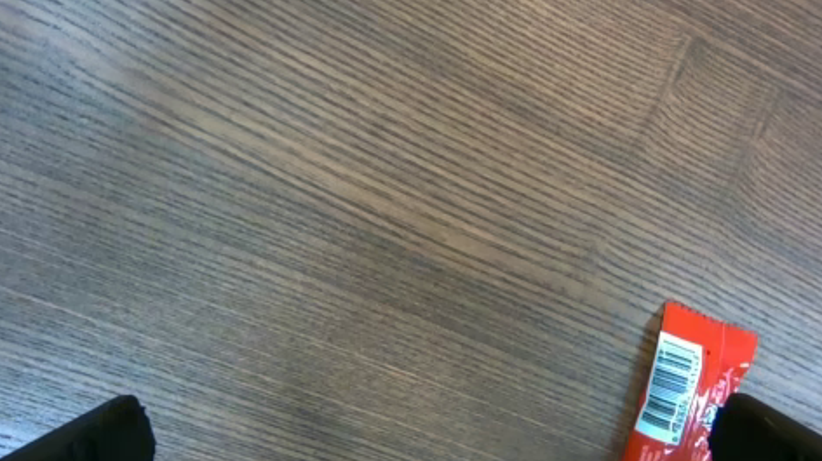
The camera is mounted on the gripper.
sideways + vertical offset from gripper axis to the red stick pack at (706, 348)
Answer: 8.8 cm right / 4.3 cm down
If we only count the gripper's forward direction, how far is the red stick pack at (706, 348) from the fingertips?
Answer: approx. 7.6 cm
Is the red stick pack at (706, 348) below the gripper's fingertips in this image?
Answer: no
